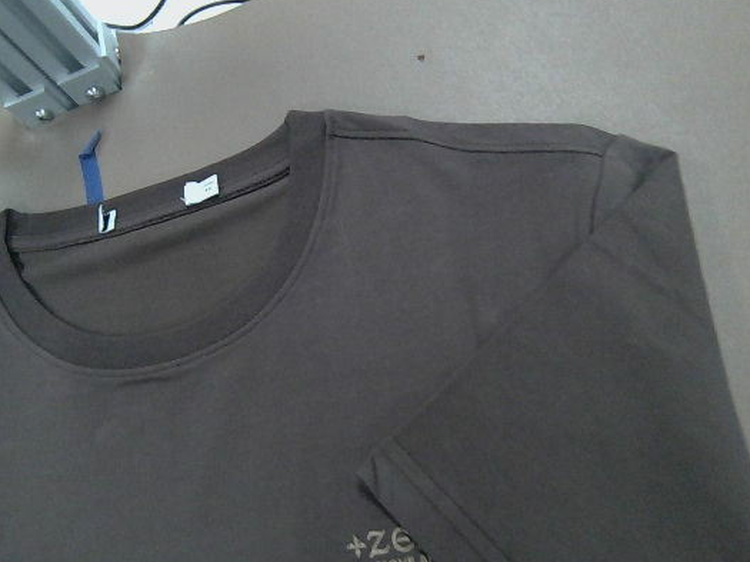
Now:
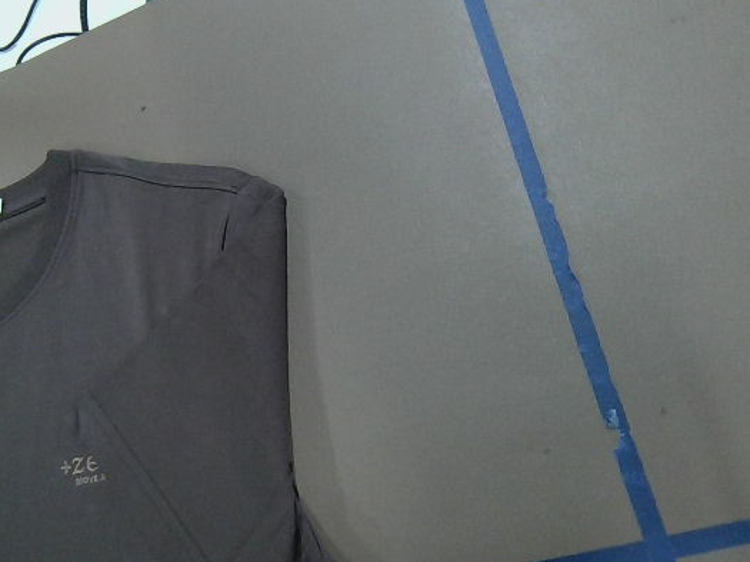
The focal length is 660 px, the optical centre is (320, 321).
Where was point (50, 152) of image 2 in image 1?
[290, 113]
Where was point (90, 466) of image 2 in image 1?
[400, 545]
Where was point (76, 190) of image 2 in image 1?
[332, 162]
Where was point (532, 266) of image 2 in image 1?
out of view
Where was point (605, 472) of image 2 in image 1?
out of view
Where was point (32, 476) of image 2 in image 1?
out of view
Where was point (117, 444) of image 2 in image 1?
[446, 512]
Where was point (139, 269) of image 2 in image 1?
[445, 262]
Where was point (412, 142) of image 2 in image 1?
out of view
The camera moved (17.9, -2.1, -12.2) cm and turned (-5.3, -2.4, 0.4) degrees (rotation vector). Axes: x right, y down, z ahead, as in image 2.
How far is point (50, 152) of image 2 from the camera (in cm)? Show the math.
Same point in image 1: (290, 113)
Lens distortion: small
With the camera's turn undone = (290, 113) rotated by (5.3, 2.4, -0.4) degrees = (315, 44)
Shift in x = 315 - 50 = 265 px
Pixels from centre = 315 - 320 = -5 px
Depth = (focal length * move right - pixels from centre * move ahead) / shift = (660 * 17.9 - (-5) * (-12.2)) / 265 = (11814 - 61) / 265 = 11753 / 265 = 44.4 cm
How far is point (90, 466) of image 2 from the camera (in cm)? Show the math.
Same point in image 1: (400, 545)
Lens distortion: small
With the camera's turn undone = (400, 545) rotated by (5.3, 2.4, -0.4) degrees = (427, 479)
Shift in x = 427 - 90 = 337 px
Pixels from centre = 427 - 320 = 107 px
Depth = (focal length * move right - pixels from centre * move ahead) / shift = (660 * 17.9 - 107 * (-12.2)) / 337 = (11814 - (-1305.4)) / 337 = 13119.4 / 337 = 38.9 cm
